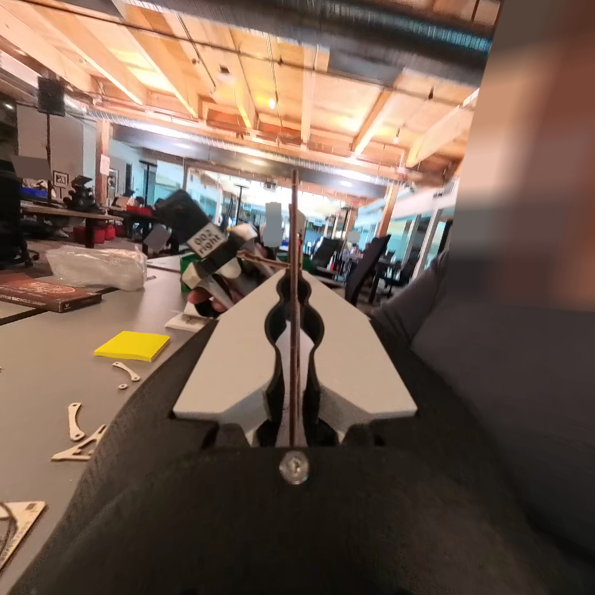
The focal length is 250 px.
The spot at pixel column 148, row 6 and the spot at pixel column 464, row 59: distance? Measure in m.
2.78
What distance is the spot at pixel column 128, row 46 from the camera at? Measure in m.
4.21
What is the distance between the camera and the spot at pixel column 301, row 14? Measure in m.
2.02
